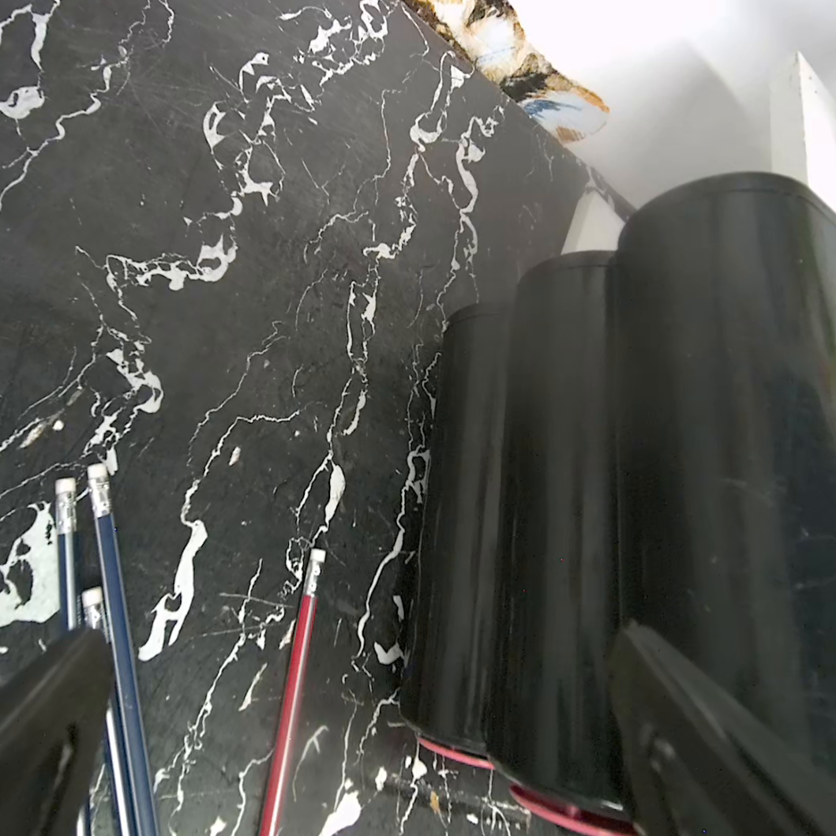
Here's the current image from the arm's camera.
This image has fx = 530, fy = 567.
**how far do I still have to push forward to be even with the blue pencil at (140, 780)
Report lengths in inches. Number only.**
1.8

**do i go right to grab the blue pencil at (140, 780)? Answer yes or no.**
No.

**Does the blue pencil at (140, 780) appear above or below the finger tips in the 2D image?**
Below.

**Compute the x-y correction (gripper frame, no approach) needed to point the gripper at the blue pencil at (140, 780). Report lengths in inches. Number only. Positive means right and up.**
(-3.2, -5.1)

